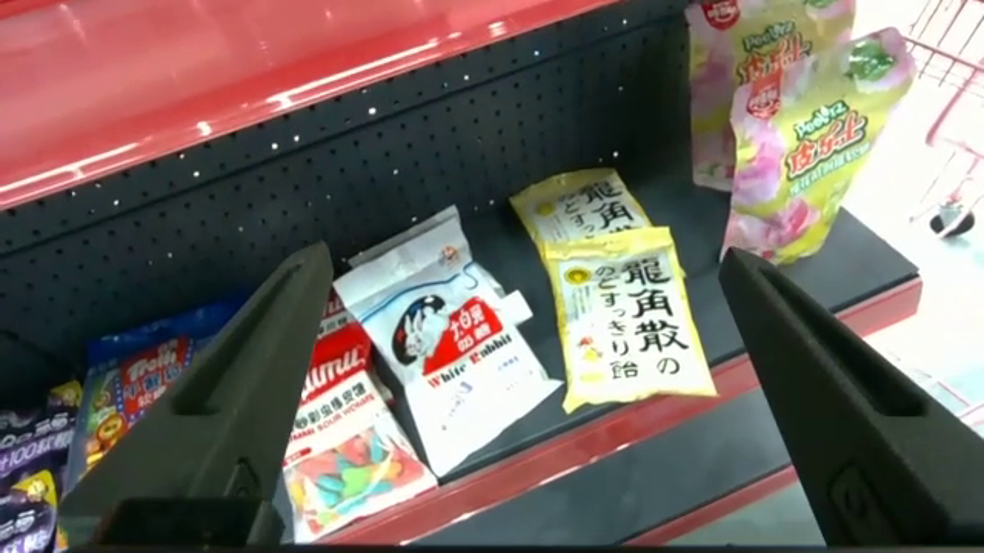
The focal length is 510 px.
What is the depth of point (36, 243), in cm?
45.5
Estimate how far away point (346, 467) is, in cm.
43.8
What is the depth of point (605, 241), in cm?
54.1
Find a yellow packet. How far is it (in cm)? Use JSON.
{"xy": [631, 338], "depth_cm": 46.5}
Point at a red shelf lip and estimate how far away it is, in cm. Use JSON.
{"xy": [139, 77], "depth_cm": 11.7}
